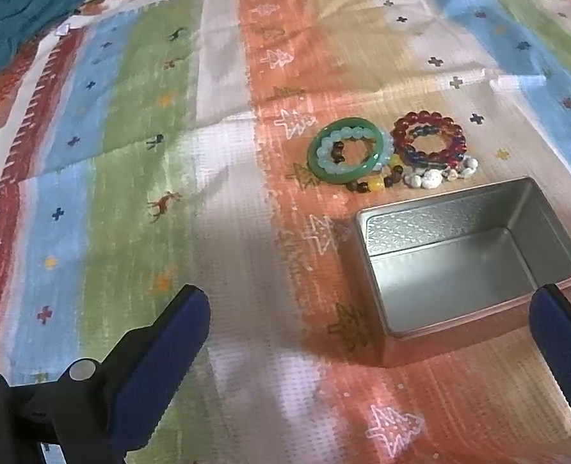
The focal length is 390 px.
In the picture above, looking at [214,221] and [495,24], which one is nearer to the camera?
[214,221]

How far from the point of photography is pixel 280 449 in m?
0.225

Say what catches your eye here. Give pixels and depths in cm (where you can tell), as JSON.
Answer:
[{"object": "striped cloth", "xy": [120, 116], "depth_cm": 44.1}, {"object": "open metal tin", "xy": [465, 263], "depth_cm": 28.7}, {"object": "green bangle", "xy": [347, 153]}]

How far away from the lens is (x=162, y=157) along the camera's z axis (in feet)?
1.246

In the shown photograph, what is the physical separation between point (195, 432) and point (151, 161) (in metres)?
0.258

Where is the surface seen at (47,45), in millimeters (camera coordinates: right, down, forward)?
(-474, -320, 588)

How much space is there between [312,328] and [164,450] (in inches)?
5.57

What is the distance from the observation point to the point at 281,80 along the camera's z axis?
44.4cm

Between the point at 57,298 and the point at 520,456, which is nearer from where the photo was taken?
the point at 520,456

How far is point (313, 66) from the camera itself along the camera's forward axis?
0.449 m

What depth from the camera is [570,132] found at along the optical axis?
1.135 feet

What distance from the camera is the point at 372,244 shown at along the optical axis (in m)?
0.288

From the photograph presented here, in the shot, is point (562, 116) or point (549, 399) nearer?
point (549, 399)

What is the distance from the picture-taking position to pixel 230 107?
16.63 inches

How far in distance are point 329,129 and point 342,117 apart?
33 millimetres

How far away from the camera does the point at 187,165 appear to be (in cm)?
37.6

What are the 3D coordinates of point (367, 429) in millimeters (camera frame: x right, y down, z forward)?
(46, 128, 227)

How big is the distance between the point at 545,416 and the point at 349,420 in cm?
13.3
